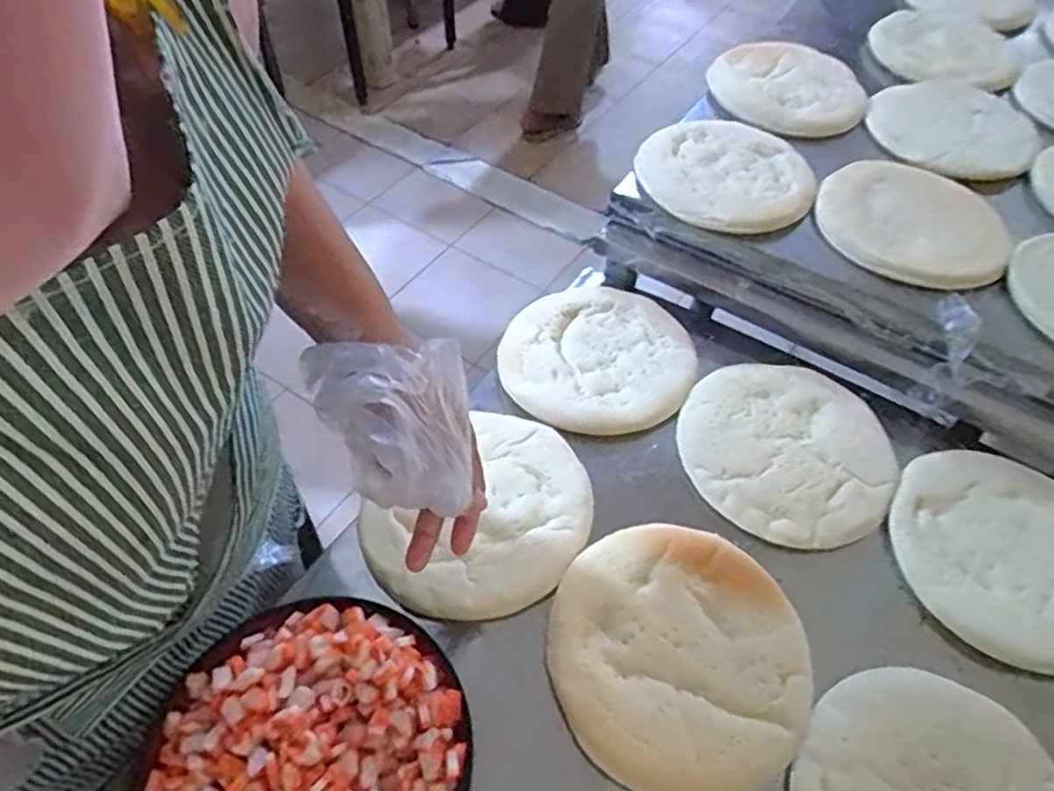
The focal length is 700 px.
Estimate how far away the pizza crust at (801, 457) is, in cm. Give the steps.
Edges: (679, 456), (895, 456)
Physical span ≈ 20.2 cm
Span in pixels = 895 − 679 = 216 px
Depth = focal length × physical span ÷ span in pixels = 700 × 20.2 ÷ 216 = 65.5 cm
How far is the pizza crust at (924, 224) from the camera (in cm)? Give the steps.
Edges: (817, 192), (1010, 258)
Physical span ≈ 22.2 cm
Span in pixels = √((1010 − 817)² + (258 − 192)²) = 204 px
Depth = focal length × physical span ÷ span in pixels = 700 × 22.2 ÷ 204 = 76.2 cm
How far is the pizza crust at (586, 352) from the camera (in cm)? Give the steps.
Edges: (497, 362), (698, 362)
Physical span ≈ 20.9 cm
Span in pixels = 698 − 497 = 201 px
Depth = focal length × physical span ÷ span in pixels = 700 × 20.9 ÷ 201 = 72.8 cm
